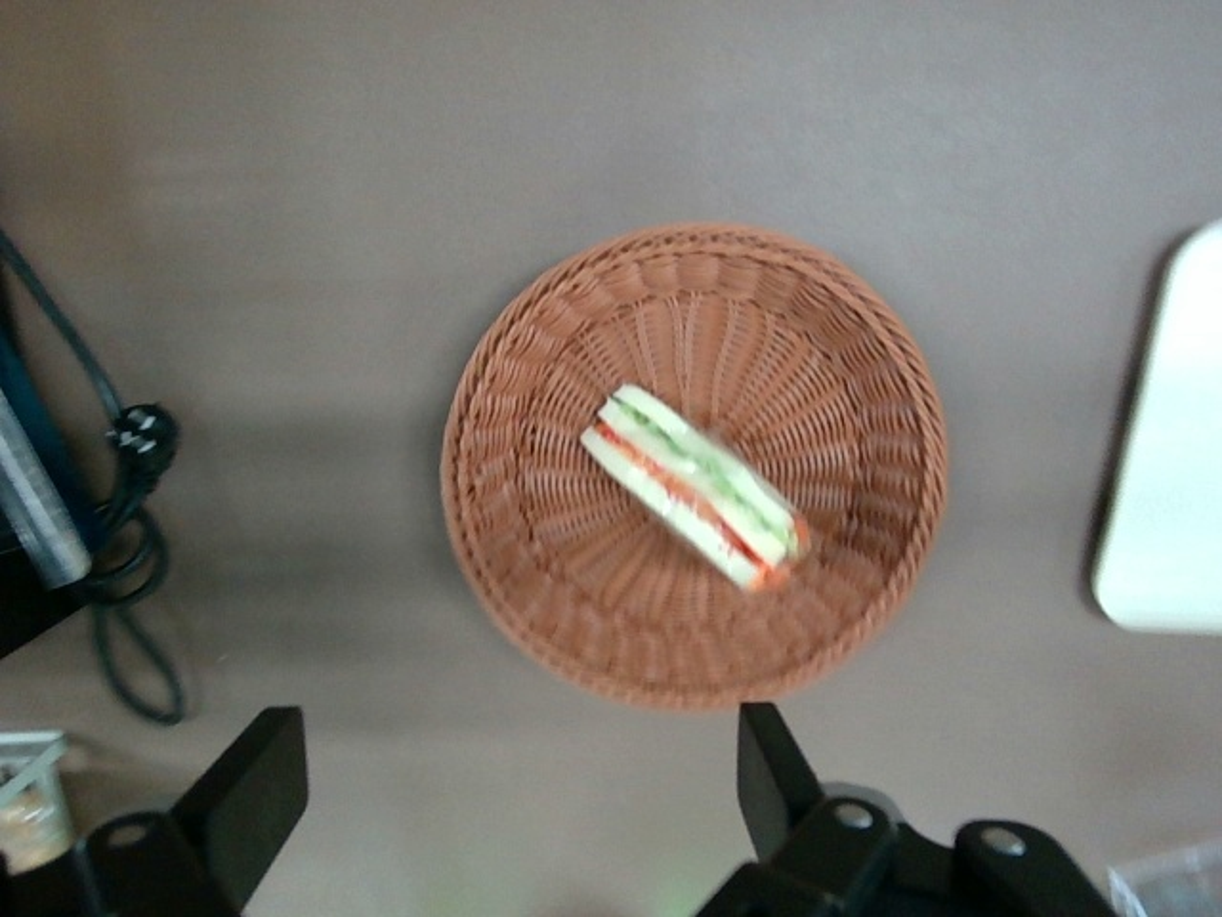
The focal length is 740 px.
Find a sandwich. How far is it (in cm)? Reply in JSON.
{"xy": [695, 488], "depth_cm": 38.8}
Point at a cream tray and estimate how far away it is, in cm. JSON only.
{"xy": [1169, 480], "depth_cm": 48.7}
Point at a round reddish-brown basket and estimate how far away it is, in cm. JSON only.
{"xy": [552, 574], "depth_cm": 48.4}
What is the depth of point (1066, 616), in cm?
51.8
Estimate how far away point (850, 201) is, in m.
0.441
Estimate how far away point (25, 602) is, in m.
0.437
